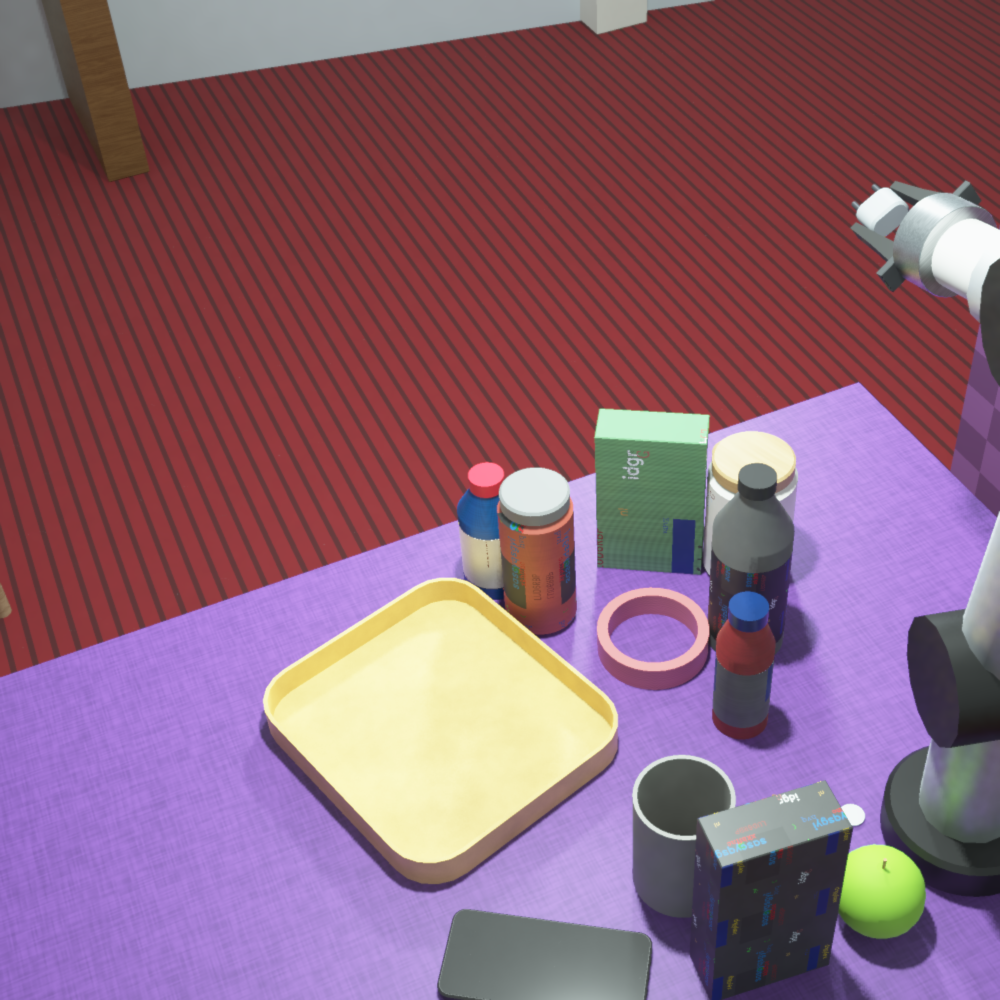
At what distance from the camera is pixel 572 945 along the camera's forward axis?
1.056 meters

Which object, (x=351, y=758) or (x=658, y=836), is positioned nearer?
(x=658, y=836)

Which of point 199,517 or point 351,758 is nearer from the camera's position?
point 351,758

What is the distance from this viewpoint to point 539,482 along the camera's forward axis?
3.965ft

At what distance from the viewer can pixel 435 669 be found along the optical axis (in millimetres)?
1258

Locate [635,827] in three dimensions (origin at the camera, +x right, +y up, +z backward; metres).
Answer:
(0.095, -0.231, -1.043)

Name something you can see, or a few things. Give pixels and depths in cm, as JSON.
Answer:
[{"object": "tray", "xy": [441, 727], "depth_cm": 121.2}]

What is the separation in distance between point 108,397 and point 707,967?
212.4cm

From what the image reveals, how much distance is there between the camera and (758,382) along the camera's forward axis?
9.126 feet

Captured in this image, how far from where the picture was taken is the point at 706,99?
3578 mm

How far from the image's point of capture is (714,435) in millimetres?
1461

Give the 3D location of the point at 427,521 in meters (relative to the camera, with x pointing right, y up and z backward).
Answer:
(-0.125, -0.037, -2.559)

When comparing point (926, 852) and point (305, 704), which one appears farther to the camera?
point (305, 704)

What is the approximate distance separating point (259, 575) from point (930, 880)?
1591 mm

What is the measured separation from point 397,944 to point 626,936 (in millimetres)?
166

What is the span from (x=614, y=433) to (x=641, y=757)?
26.6 centimetres

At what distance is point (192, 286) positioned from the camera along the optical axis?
10.248 ft

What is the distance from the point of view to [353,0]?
3761 millimetres
